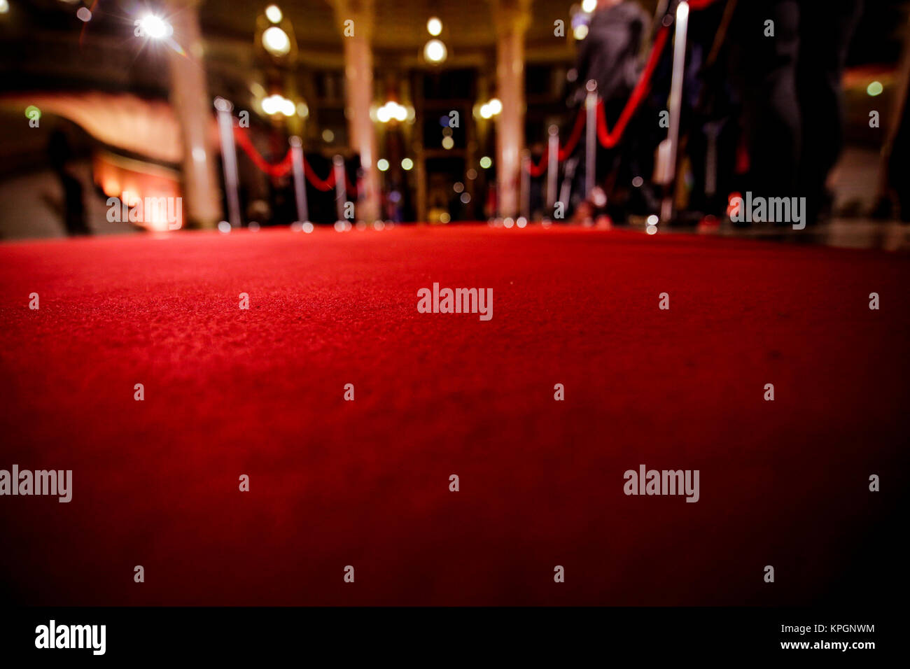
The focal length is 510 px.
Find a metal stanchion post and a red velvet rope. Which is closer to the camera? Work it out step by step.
Metal stanchion post: at (228, 159), depth ~ 351.7 cm
Red velvet rope: at (633, 99), depth ~ 259.0 cm
Compare the depths: 259.0 < 351.7
Closer: red velvet rope
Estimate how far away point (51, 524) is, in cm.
79.6
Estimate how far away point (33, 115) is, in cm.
434.2
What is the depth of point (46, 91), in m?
4.45
